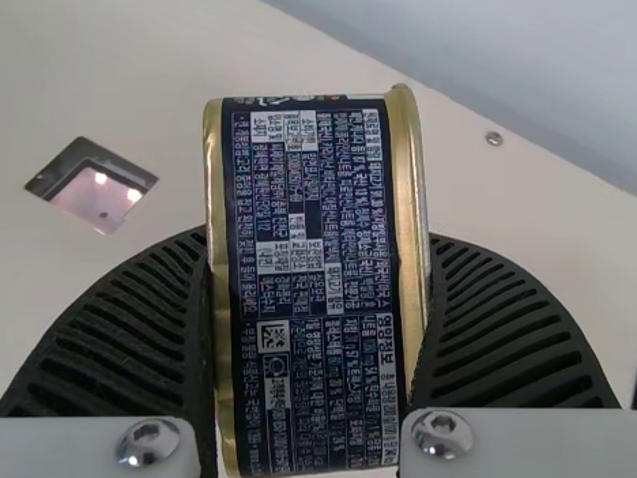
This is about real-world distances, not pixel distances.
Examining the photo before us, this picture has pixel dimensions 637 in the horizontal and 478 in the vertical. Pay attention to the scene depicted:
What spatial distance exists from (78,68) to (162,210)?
0.448 ft

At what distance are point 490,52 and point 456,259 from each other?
0.386 m

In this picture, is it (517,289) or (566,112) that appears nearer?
(517,289)

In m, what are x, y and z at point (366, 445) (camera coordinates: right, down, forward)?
(0.010, 0.042, 0.109)

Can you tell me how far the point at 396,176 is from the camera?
0.364 feet

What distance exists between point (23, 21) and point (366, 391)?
0.429 m

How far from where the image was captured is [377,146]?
4.41 inches

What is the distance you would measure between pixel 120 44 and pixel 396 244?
0.381m

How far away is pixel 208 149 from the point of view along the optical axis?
112 millimetres

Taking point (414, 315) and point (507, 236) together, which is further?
point (507, 236)

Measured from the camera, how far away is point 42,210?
0.341 metres

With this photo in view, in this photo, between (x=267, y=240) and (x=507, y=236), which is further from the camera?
(x=507, y=236)

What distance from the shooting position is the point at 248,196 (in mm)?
110

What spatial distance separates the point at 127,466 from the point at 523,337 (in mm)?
61

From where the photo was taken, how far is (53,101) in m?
0.383

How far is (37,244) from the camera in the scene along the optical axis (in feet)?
1.080

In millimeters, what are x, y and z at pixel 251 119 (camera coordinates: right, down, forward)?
(-14, -25, 112)

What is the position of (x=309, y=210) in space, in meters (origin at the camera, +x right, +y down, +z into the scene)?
(-0.002, -0.006, 0.110)

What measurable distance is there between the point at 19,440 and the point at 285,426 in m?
0.054

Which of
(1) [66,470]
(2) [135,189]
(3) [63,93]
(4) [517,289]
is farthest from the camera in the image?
(3) [63,93]

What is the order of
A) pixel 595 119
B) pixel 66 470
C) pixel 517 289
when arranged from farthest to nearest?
1. pixel 595 119
2. pixel 517 289
3. pixel 66 470

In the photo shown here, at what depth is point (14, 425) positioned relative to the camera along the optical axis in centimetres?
6.6

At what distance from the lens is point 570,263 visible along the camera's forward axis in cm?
37.8
